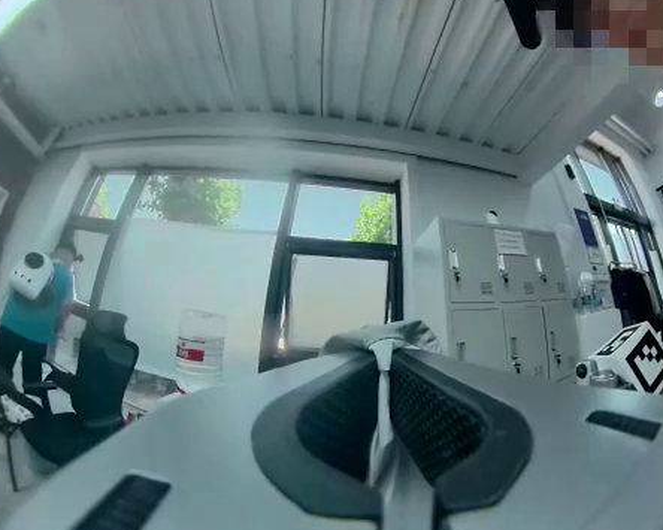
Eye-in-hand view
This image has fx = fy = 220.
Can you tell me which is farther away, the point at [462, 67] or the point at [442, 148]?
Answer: The point at [442, 148].
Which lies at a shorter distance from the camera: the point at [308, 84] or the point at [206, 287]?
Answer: The point at [308, 84].
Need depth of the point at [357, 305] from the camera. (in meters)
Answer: 1.96 metres.
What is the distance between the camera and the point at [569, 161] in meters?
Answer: 2.12 metres.
